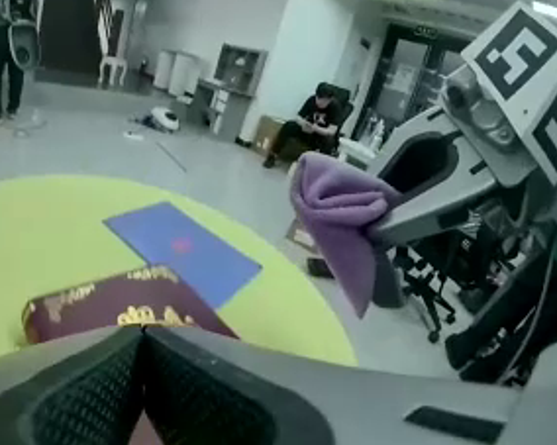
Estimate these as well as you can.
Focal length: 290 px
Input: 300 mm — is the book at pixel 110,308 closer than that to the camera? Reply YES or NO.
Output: YES
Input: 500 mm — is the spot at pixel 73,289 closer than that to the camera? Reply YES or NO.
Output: YES
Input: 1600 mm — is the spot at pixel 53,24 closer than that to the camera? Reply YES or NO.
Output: NO
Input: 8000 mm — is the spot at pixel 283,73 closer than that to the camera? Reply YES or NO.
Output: YES
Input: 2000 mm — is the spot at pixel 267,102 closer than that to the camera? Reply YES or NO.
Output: NO
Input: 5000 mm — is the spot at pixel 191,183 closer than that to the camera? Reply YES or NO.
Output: YES
